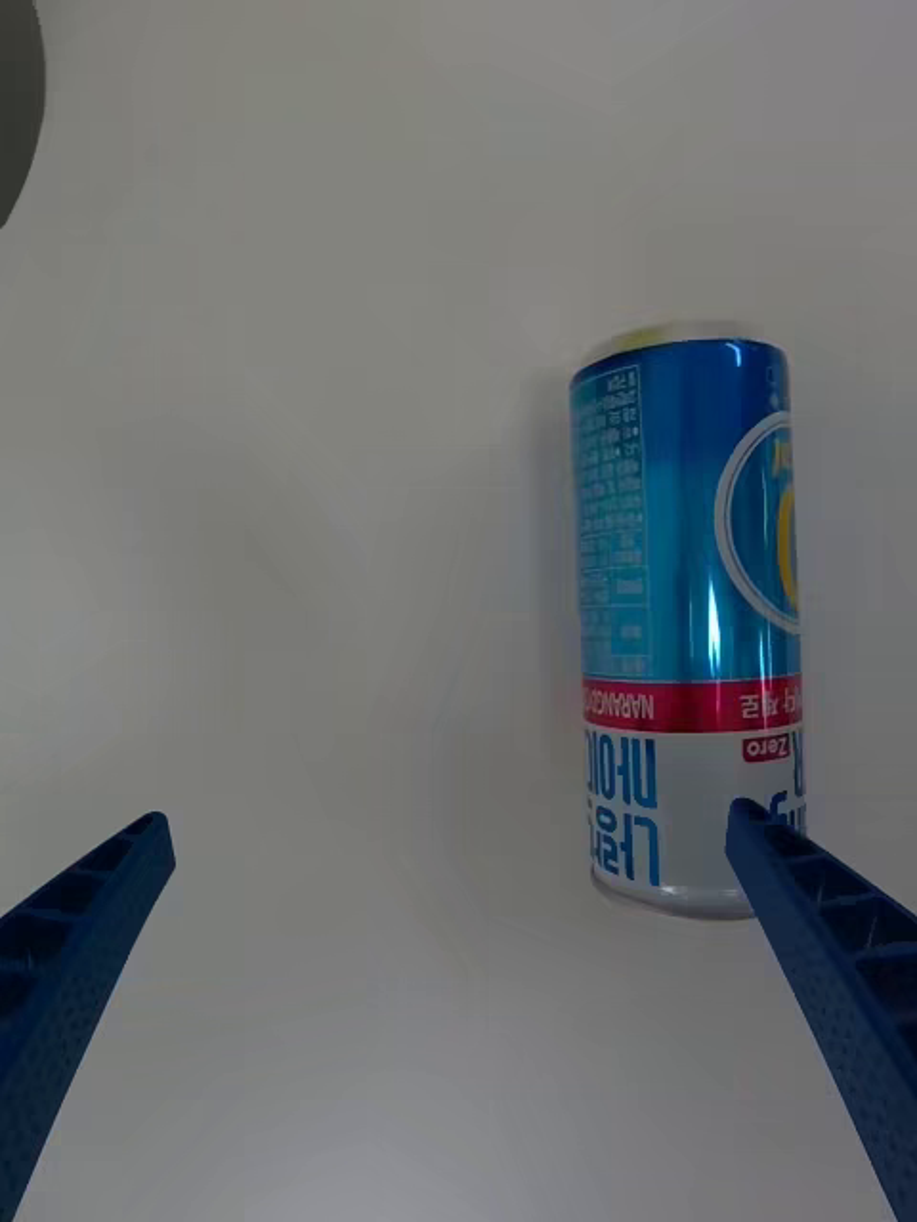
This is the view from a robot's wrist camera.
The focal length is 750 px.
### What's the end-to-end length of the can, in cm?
12.8

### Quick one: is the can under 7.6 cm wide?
yes

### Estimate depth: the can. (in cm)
16.5

